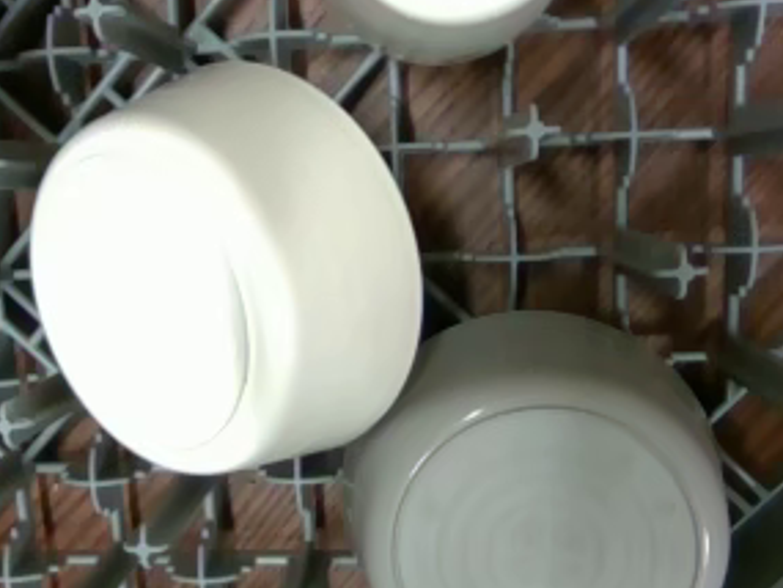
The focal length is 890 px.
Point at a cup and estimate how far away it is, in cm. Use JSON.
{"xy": [537, 512], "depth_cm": 24.1}
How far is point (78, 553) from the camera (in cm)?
35.1
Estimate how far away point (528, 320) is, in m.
0.28
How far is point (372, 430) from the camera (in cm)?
26.4
